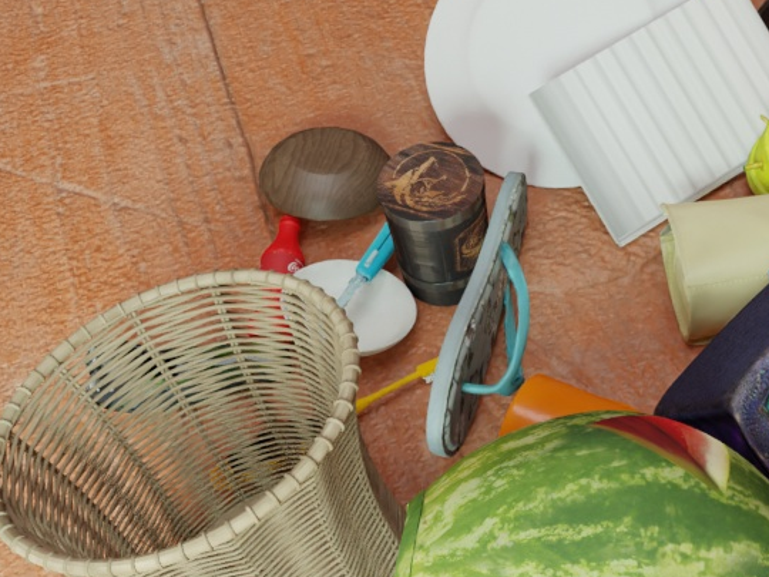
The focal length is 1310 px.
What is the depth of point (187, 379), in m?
0.955
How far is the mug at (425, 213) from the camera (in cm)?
101.9
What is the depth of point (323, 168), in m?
1.079
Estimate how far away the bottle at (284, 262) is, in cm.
104.0
